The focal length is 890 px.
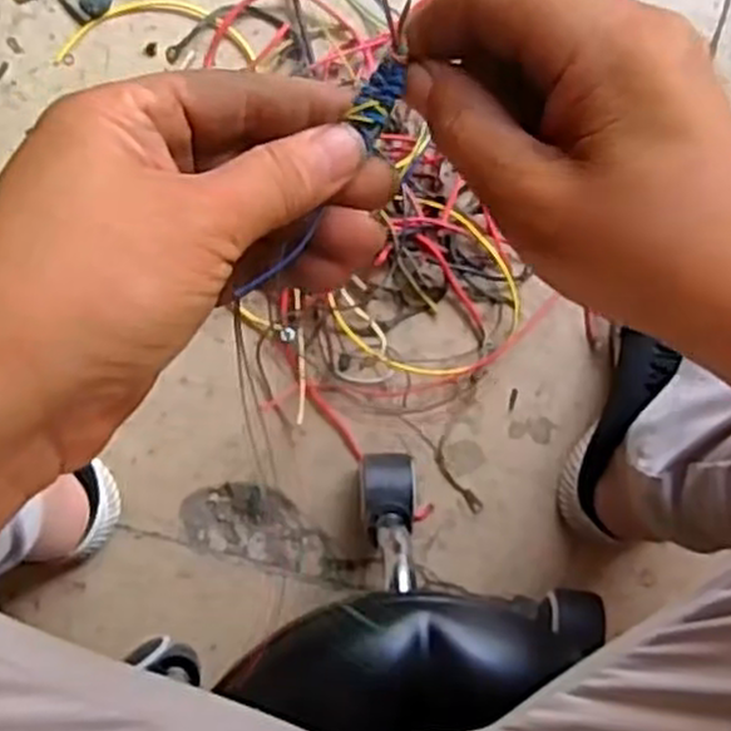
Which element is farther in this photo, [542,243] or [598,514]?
[598,514]

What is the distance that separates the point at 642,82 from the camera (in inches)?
8.17

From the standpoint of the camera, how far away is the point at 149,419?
2.235 feet

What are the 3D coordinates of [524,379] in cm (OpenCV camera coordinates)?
(12.3, 0.9, 69.3)

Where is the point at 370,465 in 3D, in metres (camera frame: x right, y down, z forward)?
(0.004, 0.070, 0.652)

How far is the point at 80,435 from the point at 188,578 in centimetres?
49.5

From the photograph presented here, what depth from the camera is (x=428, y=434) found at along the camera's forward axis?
694 millimetres

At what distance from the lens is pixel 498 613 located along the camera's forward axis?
54.5 centimetres

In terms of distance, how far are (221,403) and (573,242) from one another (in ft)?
1.623

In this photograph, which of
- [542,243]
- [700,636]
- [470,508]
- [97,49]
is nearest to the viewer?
[542,243]

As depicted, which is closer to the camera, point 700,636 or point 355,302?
point 700,636

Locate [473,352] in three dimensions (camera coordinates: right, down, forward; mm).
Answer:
(83, -12, 685)

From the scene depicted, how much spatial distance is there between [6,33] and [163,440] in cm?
32.5

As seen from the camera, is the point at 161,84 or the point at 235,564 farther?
the point at 235,564

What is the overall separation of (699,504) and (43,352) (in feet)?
1.462

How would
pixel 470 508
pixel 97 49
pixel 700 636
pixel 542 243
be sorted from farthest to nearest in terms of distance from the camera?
pixel 470 508
pixel 97 49
pixel 700 636
pixel 542 243

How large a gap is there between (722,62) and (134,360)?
636mm

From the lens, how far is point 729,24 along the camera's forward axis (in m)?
0.678

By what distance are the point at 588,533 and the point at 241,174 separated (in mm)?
519

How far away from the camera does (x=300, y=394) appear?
66.9 centimetres

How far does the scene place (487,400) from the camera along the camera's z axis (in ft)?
2.281

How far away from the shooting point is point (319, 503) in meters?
0.688

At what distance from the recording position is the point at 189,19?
0.640m
